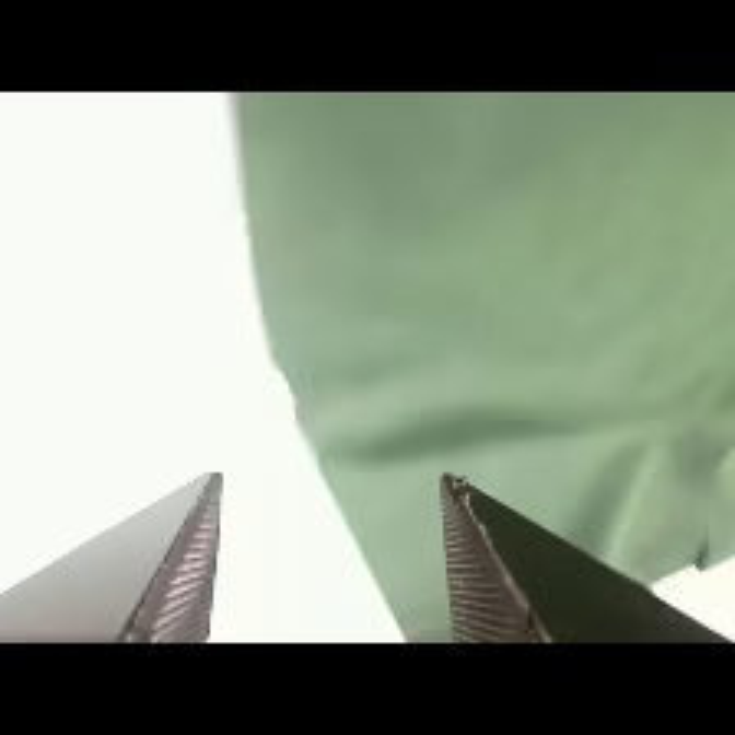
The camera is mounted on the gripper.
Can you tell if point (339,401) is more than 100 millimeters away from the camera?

yes

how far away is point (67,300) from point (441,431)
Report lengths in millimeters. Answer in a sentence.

The actual distance between point (441,431) and point (67,300) is close to 132 millimeters.

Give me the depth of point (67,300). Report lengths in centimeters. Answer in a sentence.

The estimated depth of point (67,300) from the camera is 19.6 centimeters.

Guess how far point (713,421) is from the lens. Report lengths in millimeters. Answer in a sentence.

Point (713,421) is at a depth of 324 millimeters.

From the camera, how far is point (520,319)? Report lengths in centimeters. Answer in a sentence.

Relative to the camera, point (520,319) sits at a depth of 25.1 centimeters.

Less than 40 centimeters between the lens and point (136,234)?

yes

